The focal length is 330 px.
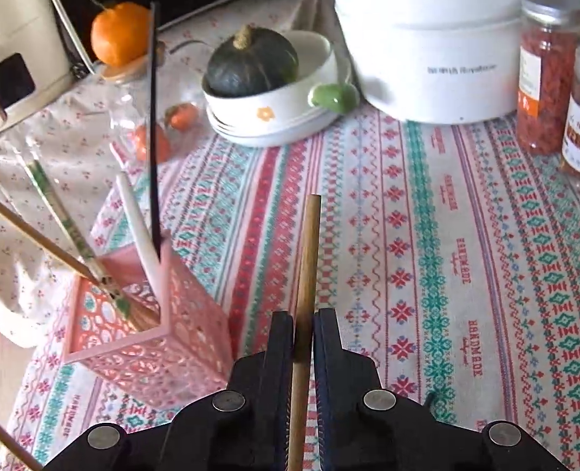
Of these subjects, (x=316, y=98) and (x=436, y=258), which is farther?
(x=316, y=98)

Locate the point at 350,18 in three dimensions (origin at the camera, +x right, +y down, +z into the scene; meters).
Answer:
(0.057, -0.210, 0.345)

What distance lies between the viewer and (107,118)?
598 mm

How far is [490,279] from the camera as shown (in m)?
0.266

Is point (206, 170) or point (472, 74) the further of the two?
point (206, 170)

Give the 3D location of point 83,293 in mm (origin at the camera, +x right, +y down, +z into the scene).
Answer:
(-138, 40, 241)

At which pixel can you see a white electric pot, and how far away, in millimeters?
[436, 26], 288 millimeters

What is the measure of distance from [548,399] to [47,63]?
75.0 centimetres

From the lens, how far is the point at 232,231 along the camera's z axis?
0.372m

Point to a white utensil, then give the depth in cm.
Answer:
(136, 221), 22.7 cm

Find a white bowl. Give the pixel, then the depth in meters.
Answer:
(279,113), 0.387 meters

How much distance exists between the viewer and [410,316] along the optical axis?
0.888ft

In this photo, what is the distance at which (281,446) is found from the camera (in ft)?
0.224

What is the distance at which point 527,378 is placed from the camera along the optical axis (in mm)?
212

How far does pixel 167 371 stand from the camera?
0.743 feet

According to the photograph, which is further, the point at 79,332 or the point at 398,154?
the point at 398,154

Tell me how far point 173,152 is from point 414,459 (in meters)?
0.477

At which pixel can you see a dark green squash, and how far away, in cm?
(251, 63), 38.4 cm

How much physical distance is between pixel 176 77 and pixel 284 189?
0.672 feet

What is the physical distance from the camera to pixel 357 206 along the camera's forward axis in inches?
13.79

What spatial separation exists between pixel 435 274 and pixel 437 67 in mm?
184
